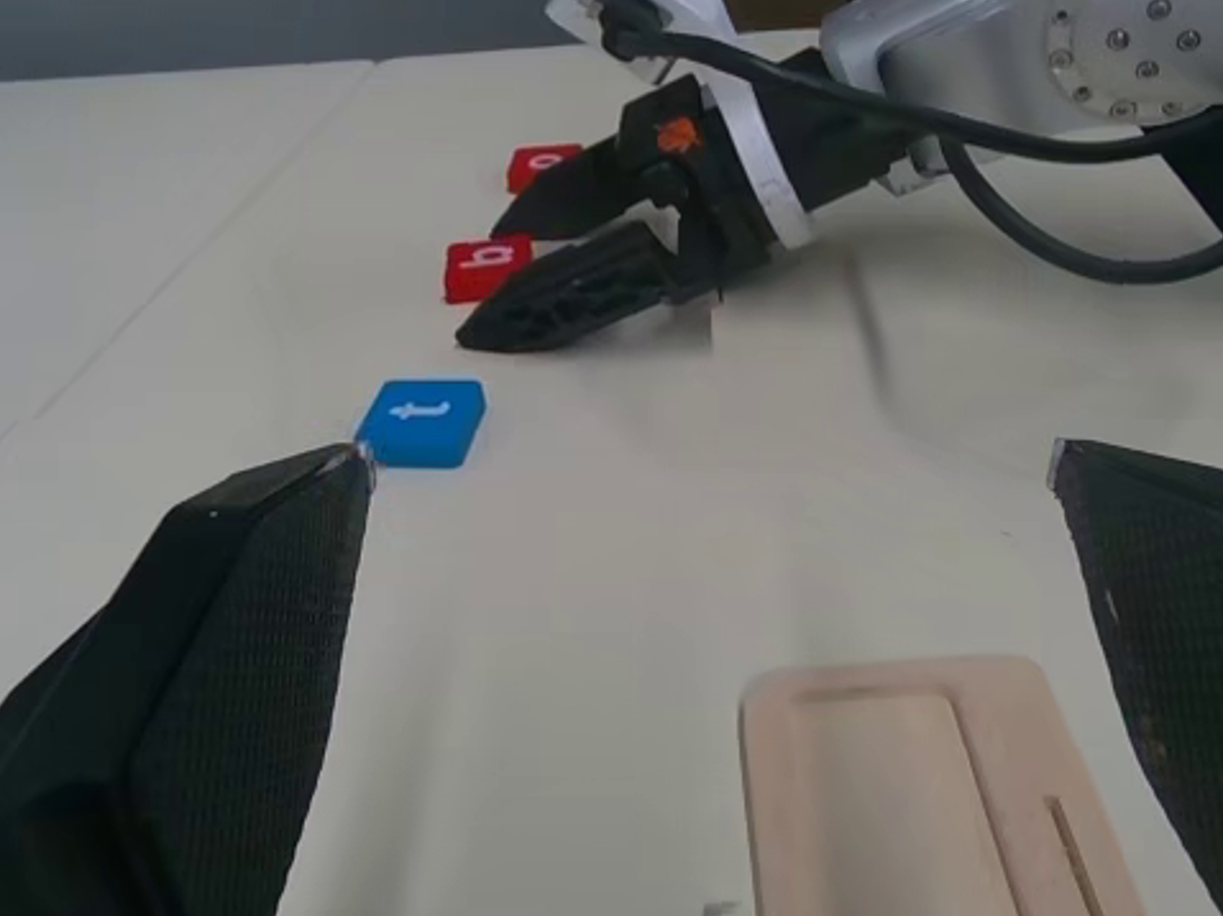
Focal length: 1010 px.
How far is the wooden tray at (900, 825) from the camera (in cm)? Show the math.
Actual size ≈ 6.9 cm
Endpoints: (750, 825), (1106, 825)
Apparent size = 1106 - 750 = 356 px
Depth = focal length · actual size / apparent size = 1010 · 6.9 / 356 = 19.6 cm
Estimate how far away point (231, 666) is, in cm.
7.0
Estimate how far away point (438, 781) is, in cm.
21.7
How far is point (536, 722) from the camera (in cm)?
22.8
